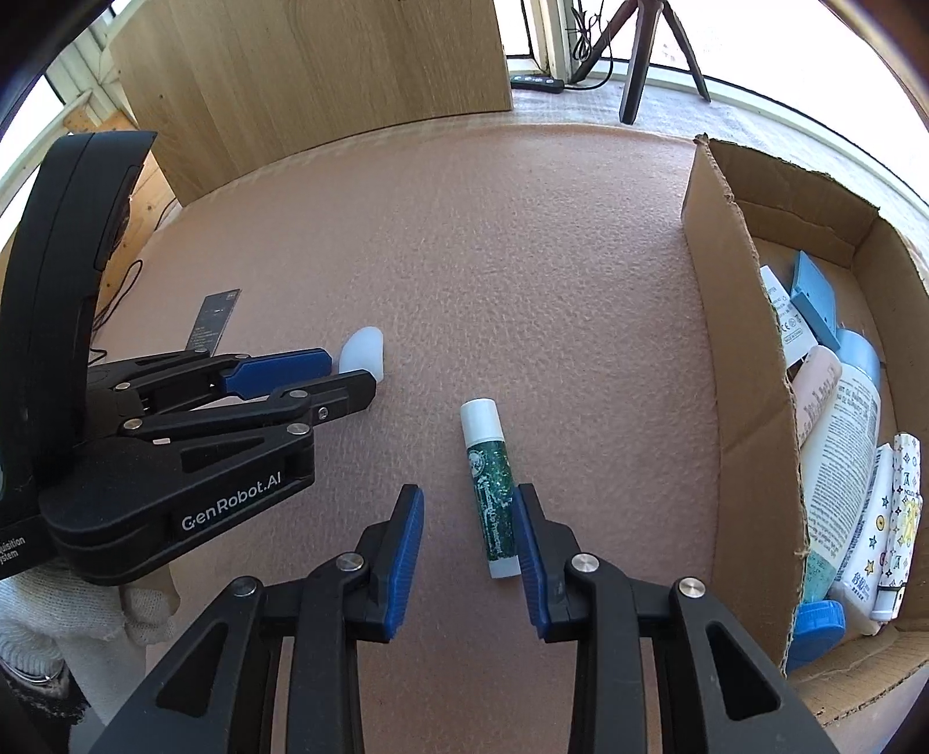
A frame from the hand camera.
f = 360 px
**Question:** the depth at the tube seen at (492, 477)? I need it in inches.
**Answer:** It's about 5.1 inches away.

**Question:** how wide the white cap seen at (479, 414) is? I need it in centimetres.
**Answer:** About 1.5 centimetres.

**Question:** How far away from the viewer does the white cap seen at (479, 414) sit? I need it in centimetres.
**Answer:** Estimated at 14.2 centimetres.

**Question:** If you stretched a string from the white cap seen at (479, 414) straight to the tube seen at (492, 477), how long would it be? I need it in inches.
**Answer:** 1.0 inches or so.

